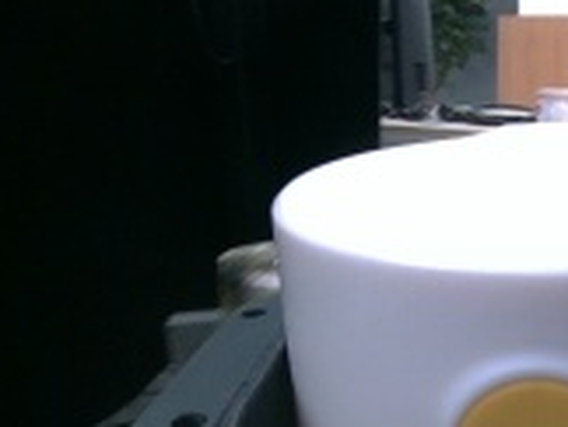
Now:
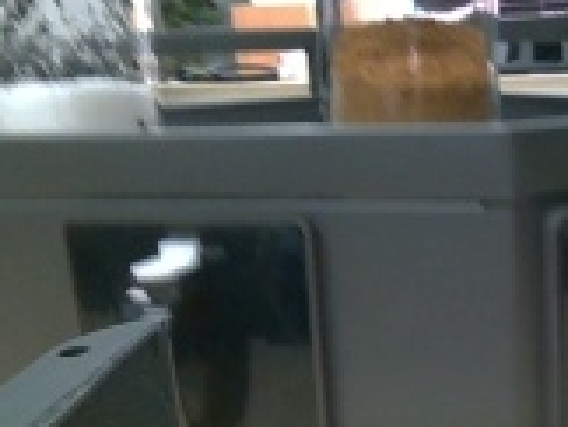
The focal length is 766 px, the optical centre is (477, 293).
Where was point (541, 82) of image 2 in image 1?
out of view
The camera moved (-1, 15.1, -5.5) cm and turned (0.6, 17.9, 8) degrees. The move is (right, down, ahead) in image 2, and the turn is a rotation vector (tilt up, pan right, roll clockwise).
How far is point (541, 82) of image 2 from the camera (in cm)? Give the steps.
Same point in image 1: out of view, so can't triangulate
Depth by eye ≈ 162.4 cm
